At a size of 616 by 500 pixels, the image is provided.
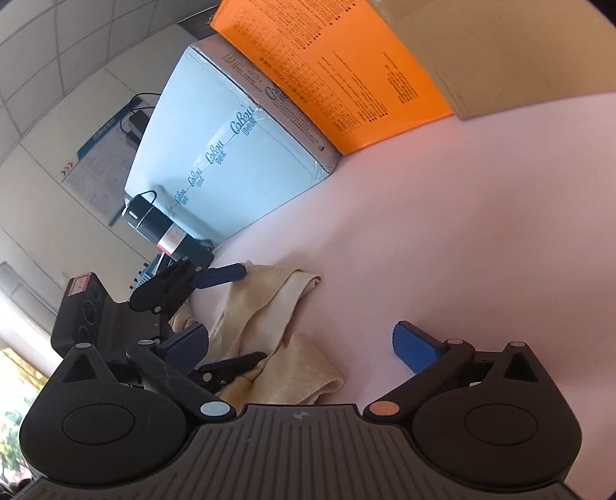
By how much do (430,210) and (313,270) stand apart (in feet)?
0.401

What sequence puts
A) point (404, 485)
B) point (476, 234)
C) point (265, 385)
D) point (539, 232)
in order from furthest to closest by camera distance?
point (265, 385) → point (476, 234) → point (539, 232) → point (404, 485)

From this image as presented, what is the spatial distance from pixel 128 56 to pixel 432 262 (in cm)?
350.1

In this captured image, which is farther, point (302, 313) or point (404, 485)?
point (302, 313)

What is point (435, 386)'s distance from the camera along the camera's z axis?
6.4 cm

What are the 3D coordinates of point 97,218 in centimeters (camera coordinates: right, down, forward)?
(-175.3, -33.2, 205.1)

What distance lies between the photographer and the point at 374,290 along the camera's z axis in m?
0.194

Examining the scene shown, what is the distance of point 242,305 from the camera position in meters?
0.293

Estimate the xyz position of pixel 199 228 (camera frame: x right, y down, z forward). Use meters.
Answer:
(-0.226, -0.063, 0.630)

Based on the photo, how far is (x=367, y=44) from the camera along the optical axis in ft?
0.776

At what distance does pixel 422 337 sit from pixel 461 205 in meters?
0.120

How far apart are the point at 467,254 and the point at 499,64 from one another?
0.170m

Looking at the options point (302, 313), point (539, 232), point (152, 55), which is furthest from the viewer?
point (152, 55)

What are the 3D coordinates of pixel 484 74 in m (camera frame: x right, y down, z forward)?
(0.158, -0.156, 0.171)

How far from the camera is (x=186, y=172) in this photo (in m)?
0.491

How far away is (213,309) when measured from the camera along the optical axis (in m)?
0.411

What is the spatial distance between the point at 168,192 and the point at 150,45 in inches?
123.85

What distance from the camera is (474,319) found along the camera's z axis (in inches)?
4.83

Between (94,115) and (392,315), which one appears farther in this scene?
(94,115)

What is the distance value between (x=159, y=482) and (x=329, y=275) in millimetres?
221

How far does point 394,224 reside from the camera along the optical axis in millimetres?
224

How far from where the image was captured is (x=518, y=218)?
13.2 cm

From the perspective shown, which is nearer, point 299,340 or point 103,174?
point 299,340
